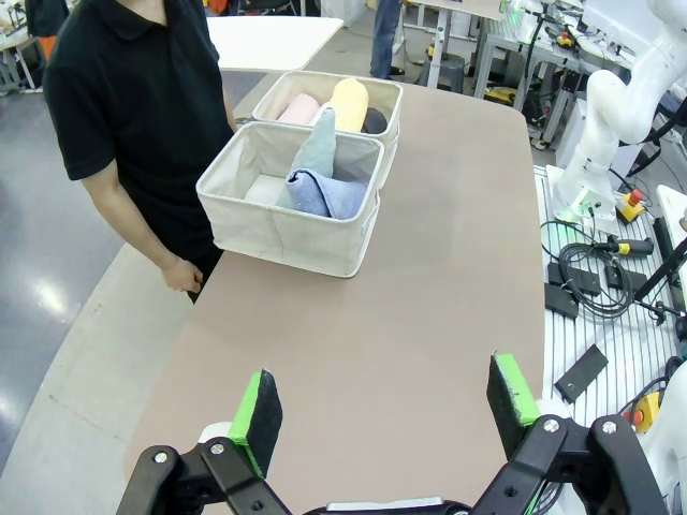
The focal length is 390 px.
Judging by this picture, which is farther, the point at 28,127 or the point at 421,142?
the point at 28,127

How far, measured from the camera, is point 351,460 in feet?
1.62

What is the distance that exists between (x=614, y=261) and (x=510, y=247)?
0.42 metres

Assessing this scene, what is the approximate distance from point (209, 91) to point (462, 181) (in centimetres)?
58.7

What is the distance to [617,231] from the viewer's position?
932 millimetres

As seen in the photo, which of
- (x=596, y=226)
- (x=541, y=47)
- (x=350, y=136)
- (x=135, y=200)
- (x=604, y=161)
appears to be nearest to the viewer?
(x=350, y=136)

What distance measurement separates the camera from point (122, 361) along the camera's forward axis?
1.44m

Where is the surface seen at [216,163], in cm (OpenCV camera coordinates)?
(-22.3, -17.5, 65.2)

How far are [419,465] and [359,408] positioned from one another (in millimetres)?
122

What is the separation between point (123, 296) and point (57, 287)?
1.509ft

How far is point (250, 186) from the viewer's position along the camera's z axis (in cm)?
78.9

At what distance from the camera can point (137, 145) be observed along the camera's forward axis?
643mm

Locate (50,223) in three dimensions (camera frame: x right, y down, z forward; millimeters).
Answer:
(-1767, -232, 1891)

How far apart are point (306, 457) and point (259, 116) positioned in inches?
25.18

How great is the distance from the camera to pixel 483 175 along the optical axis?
2.770ft

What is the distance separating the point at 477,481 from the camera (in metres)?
0.47

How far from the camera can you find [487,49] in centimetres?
182.6

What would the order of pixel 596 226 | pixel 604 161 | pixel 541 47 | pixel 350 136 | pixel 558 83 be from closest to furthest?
pixel 350 136
pixel 604 161
pixel 596 226
pixel 541 47
pixel 558 83

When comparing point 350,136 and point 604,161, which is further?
point 604,161

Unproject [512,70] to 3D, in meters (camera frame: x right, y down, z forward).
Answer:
(1.172, -1.315, 2.266)

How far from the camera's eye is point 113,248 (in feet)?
5.87

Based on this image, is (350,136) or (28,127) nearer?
(350,136)

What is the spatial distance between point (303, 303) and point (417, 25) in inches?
152.25
